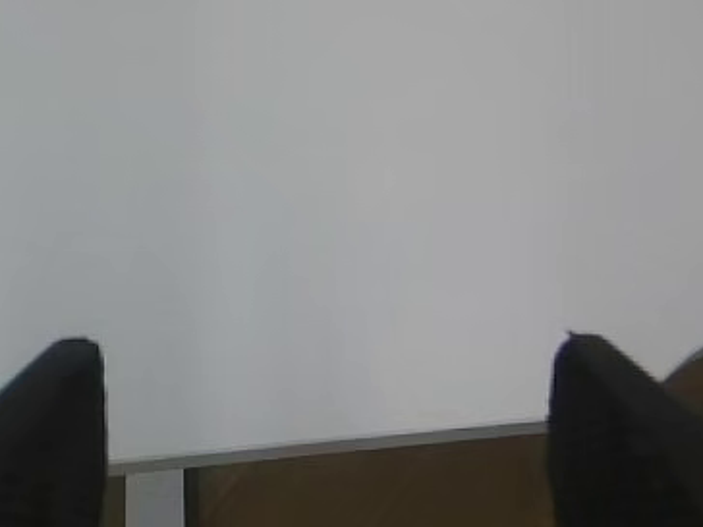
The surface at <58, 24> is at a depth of 42 centimeters.
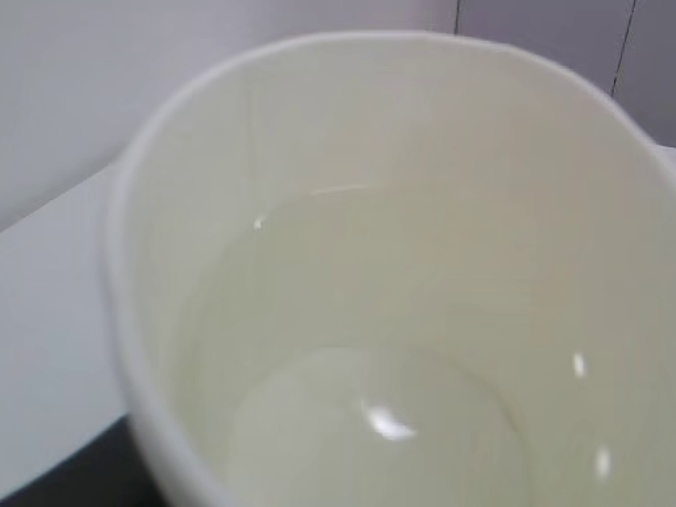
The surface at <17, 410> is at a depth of 38 centimeters.
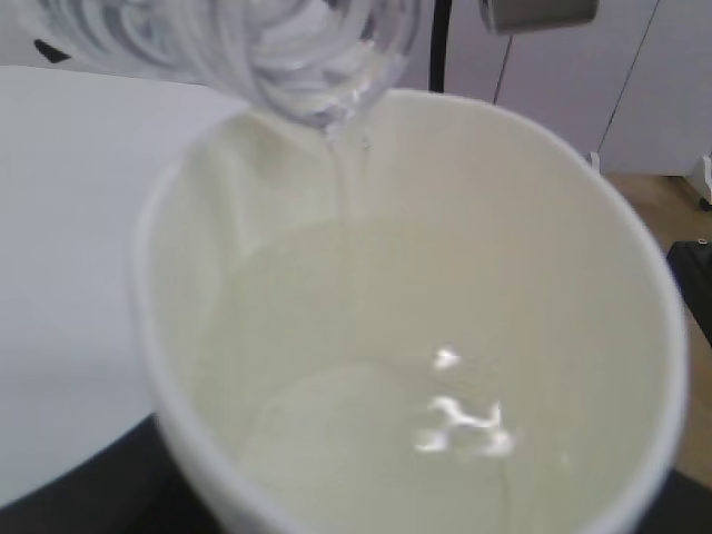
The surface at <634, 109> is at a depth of 181 centimeters.
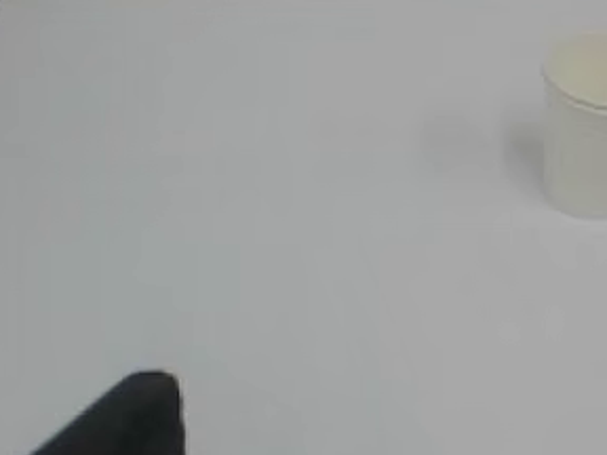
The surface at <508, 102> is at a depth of 66 centimeters.
